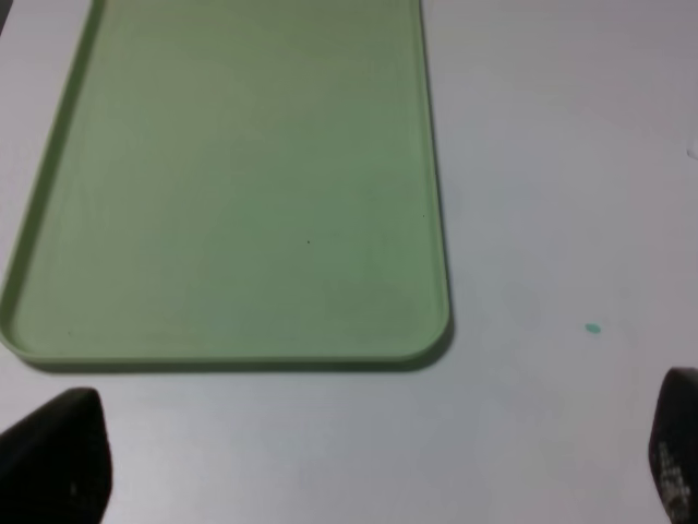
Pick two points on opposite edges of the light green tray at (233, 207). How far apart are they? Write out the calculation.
True size ~ 25.3 cm
Opposite edges: (37, 182), (435, 182)
Apparent size = 435 - 37 = 398 px
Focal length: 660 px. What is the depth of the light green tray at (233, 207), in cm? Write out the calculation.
Distance from the camera = focal length * true size / apparent size = 660 * 25.3 / 398 = 42.0 cm
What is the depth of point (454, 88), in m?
0.488
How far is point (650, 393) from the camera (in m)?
0.362
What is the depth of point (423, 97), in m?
0.480
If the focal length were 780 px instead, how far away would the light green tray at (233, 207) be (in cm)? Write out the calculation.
Distance from the camera = focal length * true size / apparent size = 780 * 25.3 / 398 = 49.6 cm
